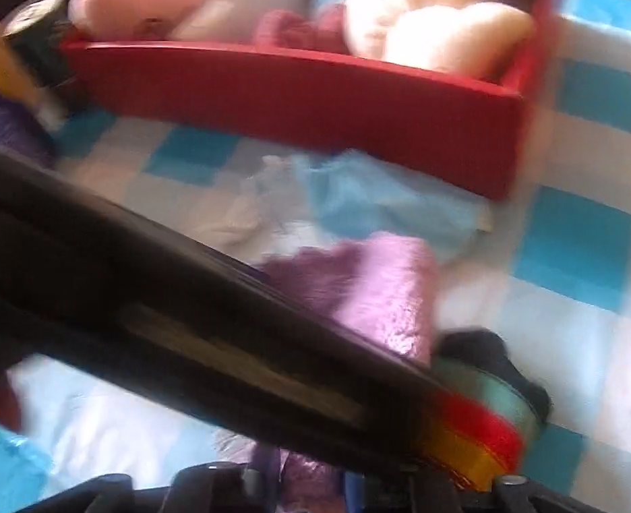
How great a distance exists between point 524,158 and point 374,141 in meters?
0.079

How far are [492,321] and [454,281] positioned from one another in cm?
2.5

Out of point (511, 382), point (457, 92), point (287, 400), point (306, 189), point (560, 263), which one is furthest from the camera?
point (306, 189)

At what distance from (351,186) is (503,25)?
101 millimetres

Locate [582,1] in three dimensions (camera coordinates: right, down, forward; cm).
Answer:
(19.7, -19.9, 30.4)

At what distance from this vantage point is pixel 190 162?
0.290 m

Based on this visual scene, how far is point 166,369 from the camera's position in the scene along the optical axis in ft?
0.234

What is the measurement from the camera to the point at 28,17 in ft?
0.917

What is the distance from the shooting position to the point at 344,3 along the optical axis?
271mm

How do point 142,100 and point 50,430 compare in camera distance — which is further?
point 142,100

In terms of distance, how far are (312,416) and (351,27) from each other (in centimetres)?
21.8

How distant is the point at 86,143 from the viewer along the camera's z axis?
32.6cm

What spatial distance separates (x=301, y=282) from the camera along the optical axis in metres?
0.202

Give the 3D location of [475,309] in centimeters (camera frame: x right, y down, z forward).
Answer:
(6.9, 2.1, 20.7)

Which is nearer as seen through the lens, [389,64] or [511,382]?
[511,382]

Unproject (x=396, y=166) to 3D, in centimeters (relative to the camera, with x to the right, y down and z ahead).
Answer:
(3.9, -4.4, 23.9)

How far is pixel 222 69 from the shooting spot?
0.242 meters

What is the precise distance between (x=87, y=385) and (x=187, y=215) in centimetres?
10.5

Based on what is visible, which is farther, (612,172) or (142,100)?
(142,100)

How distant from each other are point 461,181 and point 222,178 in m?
0.129

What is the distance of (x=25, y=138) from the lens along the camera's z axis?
0.287 metres

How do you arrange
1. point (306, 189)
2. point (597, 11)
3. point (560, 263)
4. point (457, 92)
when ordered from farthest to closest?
1. point (597, 11)
2. point (306, 189)
3. point (560, 263)
4. point (457, 92)

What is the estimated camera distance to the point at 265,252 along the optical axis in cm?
24.5
